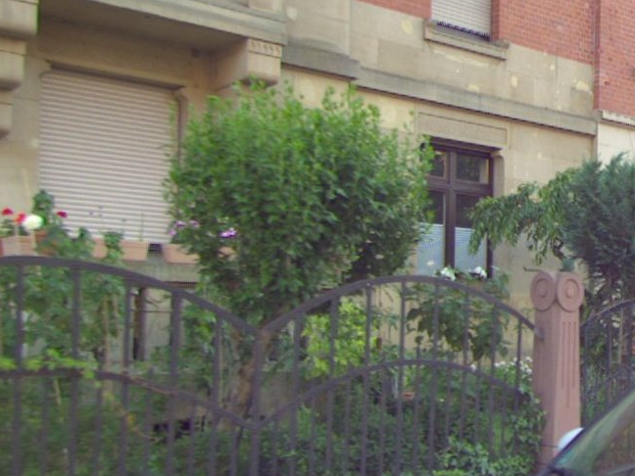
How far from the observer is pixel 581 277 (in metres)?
7.48

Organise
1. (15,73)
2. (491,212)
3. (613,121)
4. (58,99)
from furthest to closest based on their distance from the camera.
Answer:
(613,121) → (491,212) → (58,99) → (15,73)

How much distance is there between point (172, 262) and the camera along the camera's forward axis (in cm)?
862

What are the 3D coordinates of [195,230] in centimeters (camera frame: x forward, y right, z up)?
(540, -61, 3)

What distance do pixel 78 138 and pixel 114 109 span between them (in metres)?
0.49

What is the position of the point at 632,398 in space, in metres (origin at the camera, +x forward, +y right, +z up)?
(3.38, 1.14, -0.56)

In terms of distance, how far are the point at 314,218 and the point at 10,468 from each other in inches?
72.6

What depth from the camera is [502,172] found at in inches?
550

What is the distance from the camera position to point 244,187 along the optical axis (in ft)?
17.5

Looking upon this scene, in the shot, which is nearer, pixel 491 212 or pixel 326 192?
pixel 326 192

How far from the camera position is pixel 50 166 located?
1077cm

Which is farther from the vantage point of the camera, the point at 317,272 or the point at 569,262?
the point at 569,262

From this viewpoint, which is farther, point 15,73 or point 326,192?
point 15,73

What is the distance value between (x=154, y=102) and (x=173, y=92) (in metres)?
0.26

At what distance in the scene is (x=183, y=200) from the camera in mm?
5351

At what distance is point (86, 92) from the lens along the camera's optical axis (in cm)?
1102

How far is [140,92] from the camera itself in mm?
11305

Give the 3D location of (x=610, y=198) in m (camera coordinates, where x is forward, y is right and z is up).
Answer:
(7.10, 2.19, 0.31)

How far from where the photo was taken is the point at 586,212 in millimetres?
7135

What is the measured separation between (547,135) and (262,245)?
9854 mm

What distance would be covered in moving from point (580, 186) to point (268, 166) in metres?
3.05

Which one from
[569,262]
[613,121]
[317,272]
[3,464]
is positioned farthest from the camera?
[613,121]

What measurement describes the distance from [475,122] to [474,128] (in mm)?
78
